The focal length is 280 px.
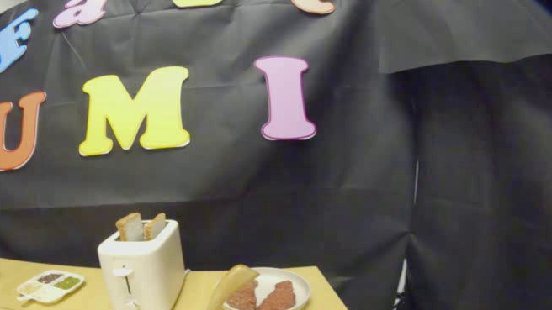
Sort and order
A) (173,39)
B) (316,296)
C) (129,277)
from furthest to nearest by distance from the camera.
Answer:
(173,39) → (316,296) → (129,277)

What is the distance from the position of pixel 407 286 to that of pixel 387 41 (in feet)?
3.166

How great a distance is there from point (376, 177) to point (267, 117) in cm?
39.8

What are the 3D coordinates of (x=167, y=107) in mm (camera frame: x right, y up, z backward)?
(-309, 170, -743)

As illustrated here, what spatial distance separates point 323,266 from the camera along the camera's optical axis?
0.796m

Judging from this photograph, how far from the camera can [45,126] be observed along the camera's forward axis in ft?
2.077

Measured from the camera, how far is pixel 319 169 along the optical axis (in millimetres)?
808

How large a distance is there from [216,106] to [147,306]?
2.015ft

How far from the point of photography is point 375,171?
32.40 inches

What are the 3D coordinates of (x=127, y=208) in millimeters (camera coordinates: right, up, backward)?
(-428, -163, -682)

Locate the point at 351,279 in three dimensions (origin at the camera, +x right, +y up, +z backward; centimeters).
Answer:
(27.5, -45.8, -80.5)

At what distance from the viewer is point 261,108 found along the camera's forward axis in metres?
0.777

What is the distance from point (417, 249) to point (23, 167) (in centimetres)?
133.7

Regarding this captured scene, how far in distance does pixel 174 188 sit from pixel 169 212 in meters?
0.082

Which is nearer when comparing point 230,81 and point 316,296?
point 316,296

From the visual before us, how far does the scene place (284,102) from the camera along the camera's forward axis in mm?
779

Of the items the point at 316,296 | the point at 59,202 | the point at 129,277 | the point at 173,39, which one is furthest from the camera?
the point at 173,39

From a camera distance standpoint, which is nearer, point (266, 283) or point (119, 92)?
point (266, 283)

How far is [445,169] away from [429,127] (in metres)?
0.153

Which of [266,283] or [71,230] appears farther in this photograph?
[71,230]

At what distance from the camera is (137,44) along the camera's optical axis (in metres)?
0.738

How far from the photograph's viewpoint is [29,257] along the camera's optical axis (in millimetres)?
563

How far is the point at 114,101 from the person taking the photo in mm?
711
